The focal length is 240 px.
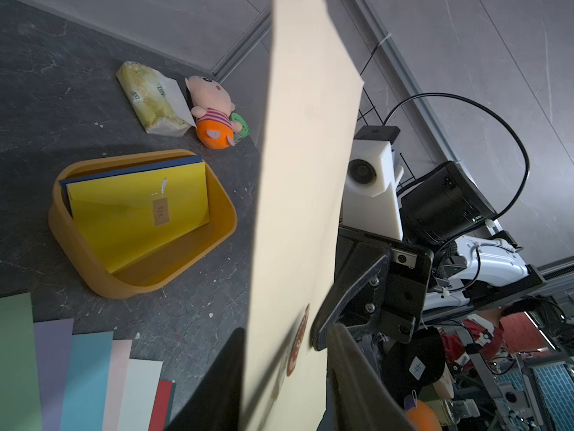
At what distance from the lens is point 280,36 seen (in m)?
0.045

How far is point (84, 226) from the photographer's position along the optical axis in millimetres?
271

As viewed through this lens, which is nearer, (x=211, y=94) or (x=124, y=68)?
(x=124, y=68)

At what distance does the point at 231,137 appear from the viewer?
589 mm

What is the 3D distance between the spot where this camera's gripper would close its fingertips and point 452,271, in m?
0.268

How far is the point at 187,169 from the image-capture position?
0.400m

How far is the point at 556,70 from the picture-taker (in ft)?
1.808

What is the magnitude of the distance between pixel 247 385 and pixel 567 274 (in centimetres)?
93.6

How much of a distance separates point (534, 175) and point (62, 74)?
40.57 inches

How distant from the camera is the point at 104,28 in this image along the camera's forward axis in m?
0.500

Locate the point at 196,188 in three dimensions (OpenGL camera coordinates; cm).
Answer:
(-15.9, 4.5, -42.2)

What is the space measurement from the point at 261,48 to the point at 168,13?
310 millimetres

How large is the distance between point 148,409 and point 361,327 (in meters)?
0.269

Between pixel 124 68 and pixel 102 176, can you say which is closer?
pixel 102 176

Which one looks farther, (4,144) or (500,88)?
(500,88)

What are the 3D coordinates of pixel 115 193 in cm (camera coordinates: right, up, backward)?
(-20.8, 2.6, -29.4)

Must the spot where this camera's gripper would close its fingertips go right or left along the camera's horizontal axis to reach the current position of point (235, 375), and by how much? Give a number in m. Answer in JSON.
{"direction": "left", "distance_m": 0.017}

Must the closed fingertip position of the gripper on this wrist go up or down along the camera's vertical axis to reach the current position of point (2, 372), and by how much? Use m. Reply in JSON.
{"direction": "down", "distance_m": 0.080}

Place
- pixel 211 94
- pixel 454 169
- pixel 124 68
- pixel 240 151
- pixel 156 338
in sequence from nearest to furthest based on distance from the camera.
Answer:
1. pixel 454 169
2. pixel 156 338
3. pixel 124 68
4. pixel 211 94
5. pixel 240 151

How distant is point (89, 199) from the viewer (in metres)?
0.269

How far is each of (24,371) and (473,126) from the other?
0.917 meters

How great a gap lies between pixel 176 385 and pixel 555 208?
0.916 m

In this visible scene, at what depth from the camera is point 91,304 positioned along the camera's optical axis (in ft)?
0.923

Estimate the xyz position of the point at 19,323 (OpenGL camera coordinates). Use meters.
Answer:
(-0.253, -0.095, -0.234)

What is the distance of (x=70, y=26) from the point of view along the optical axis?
1.385 feet

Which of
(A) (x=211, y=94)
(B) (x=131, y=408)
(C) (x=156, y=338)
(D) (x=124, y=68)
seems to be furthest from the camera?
(A) (x=211, y=94)

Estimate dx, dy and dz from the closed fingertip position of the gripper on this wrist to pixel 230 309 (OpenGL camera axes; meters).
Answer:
(-0.101, -0.107, -0.333)
